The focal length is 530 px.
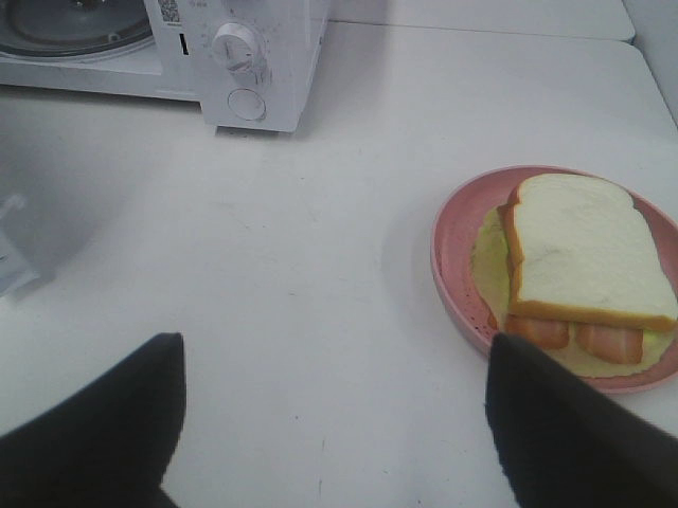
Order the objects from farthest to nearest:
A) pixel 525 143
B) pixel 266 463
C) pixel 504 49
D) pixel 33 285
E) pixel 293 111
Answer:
pixel 504 49 → pixel 525 143 → pixel 293 111 → pixel 33 285 → pixel 266 463

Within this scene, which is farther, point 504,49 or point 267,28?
point 504,49

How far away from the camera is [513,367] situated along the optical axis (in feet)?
0.350

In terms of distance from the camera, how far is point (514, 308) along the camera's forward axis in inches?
14.58

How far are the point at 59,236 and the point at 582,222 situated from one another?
16.82 inches

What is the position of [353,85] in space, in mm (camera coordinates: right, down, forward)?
(16, -170, 605)

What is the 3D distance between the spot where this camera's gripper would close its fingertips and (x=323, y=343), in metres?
0.279

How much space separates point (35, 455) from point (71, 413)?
1.2 cm

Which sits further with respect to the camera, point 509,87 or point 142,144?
point 509,87

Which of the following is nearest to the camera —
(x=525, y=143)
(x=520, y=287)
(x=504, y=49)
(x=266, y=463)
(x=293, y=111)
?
(x=266, y=463)

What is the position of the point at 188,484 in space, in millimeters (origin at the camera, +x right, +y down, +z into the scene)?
(-94, 156, 332)

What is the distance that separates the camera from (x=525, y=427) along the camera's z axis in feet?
0.332

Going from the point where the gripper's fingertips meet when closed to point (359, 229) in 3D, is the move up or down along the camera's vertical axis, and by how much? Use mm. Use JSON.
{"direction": "up", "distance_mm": 35}

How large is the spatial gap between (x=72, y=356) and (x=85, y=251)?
0.322ft

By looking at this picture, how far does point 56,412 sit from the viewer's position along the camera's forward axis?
0.082m

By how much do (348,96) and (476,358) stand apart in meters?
0.329

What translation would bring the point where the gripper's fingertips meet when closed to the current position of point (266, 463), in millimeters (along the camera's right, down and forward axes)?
(-47, 116, 220)

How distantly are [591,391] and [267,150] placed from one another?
469mm

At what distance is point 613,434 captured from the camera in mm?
78

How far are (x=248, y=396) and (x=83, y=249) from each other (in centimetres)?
19.9

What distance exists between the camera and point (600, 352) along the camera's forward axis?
1.215 feet

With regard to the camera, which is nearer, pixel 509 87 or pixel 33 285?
pixel 33 285

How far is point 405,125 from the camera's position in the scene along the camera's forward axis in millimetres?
561

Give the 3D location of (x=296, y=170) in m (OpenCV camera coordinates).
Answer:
(-0.042, -0.061, 0.513)

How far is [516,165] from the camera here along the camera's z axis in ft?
1.560

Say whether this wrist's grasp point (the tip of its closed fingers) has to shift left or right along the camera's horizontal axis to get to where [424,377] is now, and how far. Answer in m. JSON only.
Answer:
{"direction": "right", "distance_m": 0.061}

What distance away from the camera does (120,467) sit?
86 millimetres
